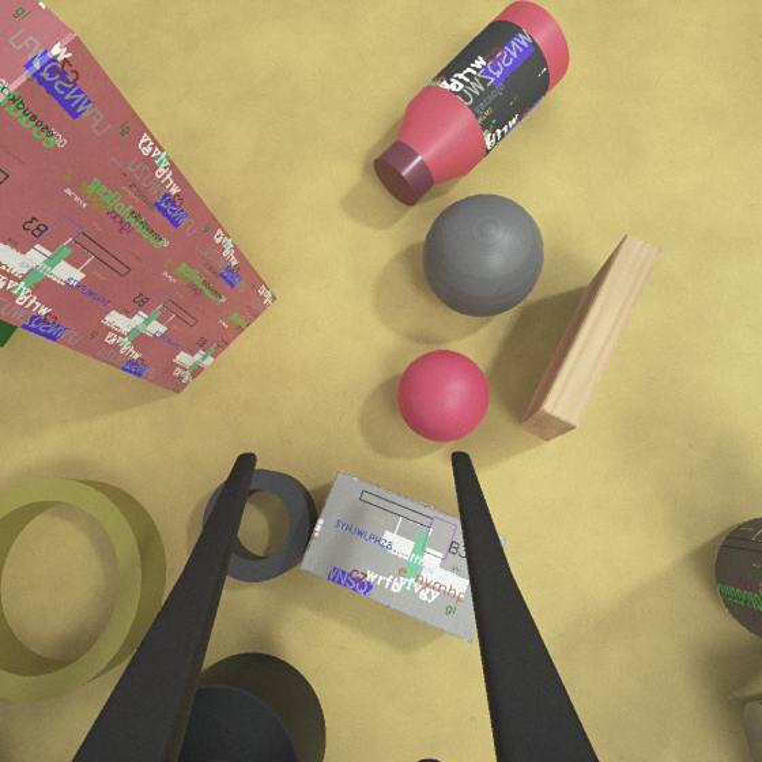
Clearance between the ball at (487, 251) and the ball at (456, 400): 0.8 inches
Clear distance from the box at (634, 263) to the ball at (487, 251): 0.9 inches
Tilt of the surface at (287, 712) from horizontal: 90 degrees
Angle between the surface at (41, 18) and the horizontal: 1 degree
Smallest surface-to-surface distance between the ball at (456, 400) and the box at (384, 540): 1.1 inches
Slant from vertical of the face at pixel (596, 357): 90 degrees
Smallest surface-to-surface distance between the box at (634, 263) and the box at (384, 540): 2.0 inches
